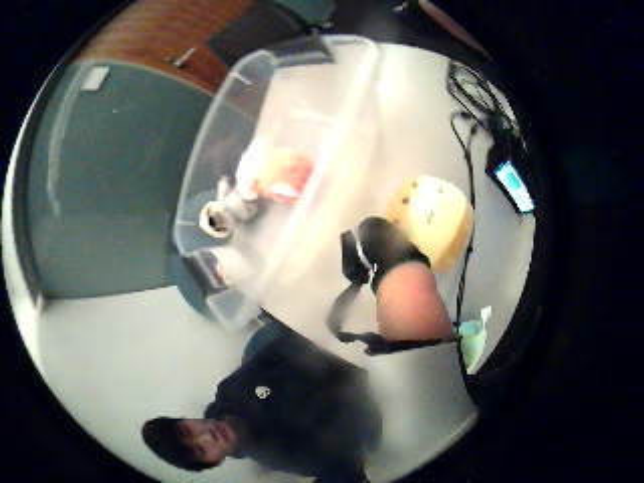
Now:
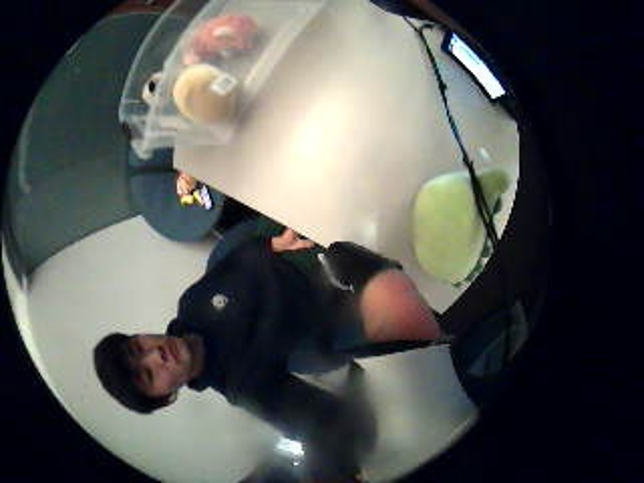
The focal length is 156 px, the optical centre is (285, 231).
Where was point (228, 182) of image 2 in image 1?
[288, 314]
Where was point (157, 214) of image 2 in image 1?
[194, 291]
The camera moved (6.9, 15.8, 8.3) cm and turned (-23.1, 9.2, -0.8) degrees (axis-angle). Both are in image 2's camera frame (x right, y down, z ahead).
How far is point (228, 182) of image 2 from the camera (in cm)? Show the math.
In image 1: (288, 314)
Lens distortion: too large to triangulate
Depth ≈ 32.2 cm
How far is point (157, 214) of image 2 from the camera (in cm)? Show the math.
In image 1: (194, 291)
Lens distortion: too large to triangulate
Depth ≈ 96.7 cm
